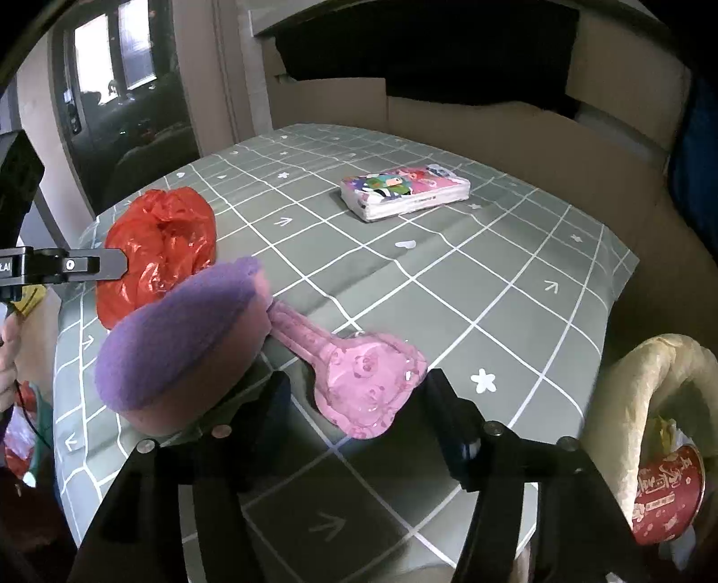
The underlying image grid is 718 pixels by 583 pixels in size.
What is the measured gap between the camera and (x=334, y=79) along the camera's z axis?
0.42 meters

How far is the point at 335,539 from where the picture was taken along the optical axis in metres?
0.08

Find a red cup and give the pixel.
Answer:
(669, 502)

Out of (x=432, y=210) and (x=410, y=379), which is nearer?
(x=410, y=379)

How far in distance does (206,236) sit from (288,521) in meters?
0.17

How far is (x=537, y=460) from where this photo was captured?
61 mm

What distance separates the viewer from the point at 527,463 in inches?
2.42

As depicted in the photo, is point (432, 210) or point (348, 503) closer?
point (348, 503)

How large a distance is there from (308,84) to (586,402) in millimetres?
730

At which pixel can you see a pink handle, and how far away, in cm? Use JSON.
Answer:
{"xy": [359, 381], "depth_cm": 11.0}

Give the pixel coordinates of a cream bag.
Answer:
(651, 381)

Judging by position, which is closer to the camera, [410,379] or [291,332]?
[410,379]

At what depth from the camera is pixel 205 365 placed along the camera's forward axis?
99 millimetres

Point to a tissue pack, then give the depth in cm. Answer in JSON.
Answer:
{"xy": [404, 193], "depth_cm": 20.3}

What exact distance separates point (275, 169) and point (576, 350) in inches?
13.90

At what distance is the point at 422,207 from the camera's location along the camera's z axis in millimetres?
219

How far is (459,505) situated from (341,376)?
75 millimetres

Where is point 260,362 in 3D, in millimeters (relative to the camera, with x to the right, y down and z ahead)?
(-50, 29, 132)

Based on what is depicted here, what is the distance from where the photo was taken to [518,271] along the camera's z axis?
171 millimetres

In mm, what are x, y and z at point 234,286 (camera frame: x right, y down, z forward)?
(-56, -8, 117)

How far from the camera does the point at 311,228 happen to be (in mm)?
209

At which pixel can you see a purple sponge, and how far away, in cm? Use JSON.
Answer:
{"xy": [180, 341], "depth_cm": 9.7}
